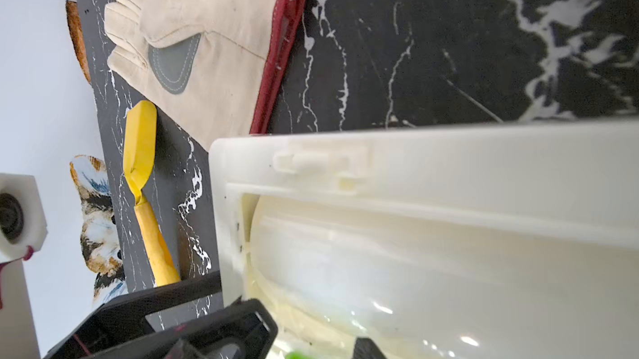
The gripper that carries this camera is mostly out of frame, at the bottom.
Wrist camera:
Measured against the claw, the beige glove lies left.
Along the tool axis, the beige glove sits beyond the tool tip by 18.5 cm.
